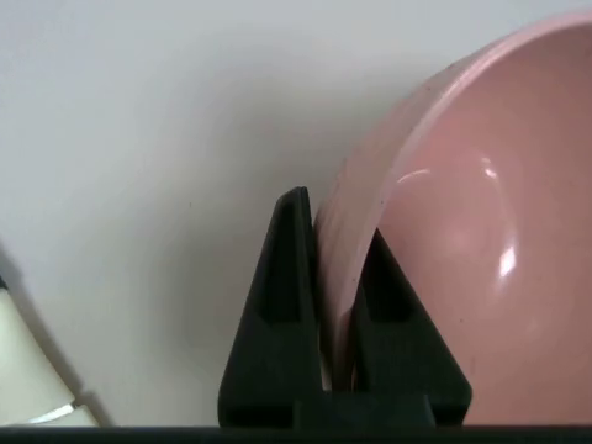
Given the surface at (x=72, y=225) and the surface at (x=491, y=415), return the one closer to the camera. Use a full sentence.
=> Measured from the camera, the closer of the surface at (x=72, y=225) and the surface at (x=491, y=415) is the surface at (x=491, y=415).
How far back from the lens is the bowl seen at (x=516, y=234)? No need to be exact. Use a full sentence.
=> The bowl seen at (x=516, y=234) has a depth from the camera of 17 centimeters.
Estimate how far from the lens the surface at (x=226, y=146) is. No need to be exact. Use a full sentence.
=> The camera sees the surface at (x=226, y=146) at a depth of 20 centimeters.
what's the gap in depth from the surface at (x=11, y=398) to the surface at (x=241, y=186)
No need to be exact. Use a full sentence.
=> The extra depth of the surface at (x=241, y=186) over the surface at (x=11, y=398) is 5 centimeters.
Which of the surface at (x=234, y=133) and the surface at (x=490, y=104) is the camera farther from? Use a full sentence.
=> As for the surface at (x=234, y=133) and the surface at (x=490, y=104), the farther away is the surface at (x=234, y=133).
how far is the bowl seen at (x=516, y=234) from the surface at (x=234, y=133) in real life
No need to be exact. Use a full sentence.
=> From the surface at (x=234, y=133) to the bowl seen at (x=516, y=234) it is 14 centimeters.
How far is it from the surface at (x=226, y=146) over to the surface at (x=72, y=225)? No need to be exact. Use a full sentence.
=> As the crow flies, the surface at (x=226, y=146) to the surface at (x=72, y=225) is 8 centimeters.
